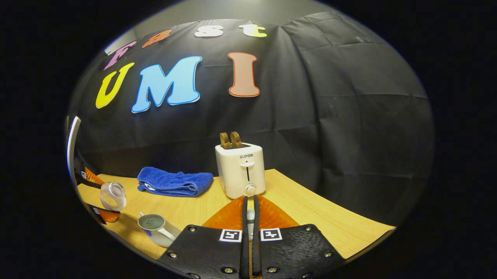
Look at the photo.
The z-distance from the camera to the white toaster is 32 cm.
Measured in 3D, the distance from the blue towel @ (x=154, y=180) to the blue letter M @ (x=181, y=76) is 53 cm.
